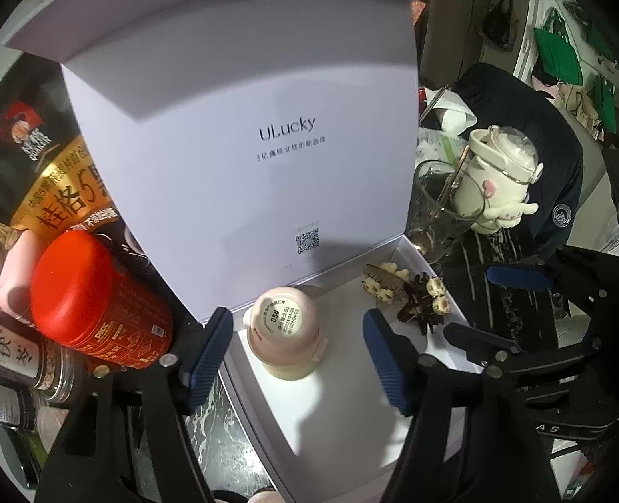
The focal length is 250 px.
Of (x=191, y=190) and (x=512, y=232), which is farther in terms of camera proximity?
(x=512, y=232)

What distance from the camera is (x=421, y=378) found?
0.072 m

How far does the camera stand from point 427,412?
54 mm

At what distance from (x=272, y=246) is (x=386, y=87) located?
135 millimetres

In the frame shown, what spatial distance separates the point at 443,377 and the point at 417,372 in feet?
0.033

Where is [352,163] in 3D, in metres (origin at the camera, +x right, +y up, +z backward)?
(0.030, 0.060, -0.159)

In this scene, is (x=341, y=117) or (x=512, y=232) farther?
(x=512, y=232)

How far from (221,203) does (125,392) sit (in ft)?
0.351

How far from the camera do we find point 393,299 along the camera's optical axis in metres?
0.241

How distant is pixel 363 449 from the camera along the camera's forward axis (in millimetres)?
185

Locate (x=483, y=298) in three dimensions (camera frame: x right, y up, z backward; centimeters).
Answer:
(23.9, -6.5, -27.4)

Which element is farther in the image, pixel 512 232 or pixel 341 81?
pixel 512 232

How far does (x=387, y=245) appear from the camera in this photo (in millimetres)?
250

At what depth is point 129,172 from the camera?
0.091 metres

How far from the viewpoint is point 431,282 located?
213mm

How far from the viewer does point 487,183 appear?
24.6 cm

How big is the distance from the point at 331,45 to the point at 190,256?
148 millimetres

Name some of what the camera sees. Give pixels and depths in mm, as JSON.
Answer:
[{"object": "white box", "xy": [347, 409], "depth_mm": 209}, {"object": "red can", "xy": [95, 297], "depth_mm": 122}, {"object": "dark marbled tabletop", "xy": [223, 441], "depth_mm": 185}, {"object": "small pink bottle", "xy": [285, 333], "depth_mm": 156}]
